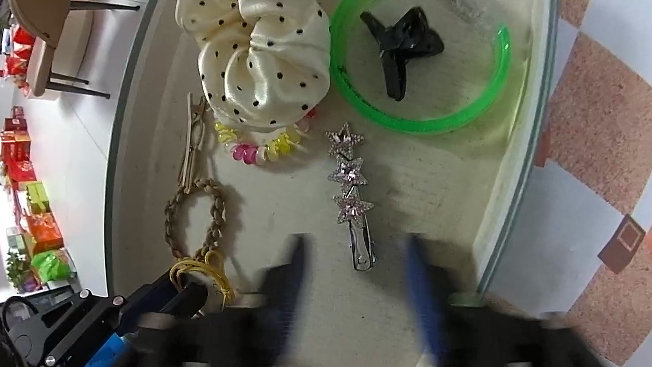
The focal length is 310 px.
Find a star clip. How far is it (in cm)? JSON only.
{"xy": [349, 181], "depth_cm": 13.1}
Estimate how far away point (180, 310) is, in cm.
13.5
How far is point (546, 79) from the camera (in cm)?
8.6
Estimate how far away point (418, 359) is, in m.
0.131
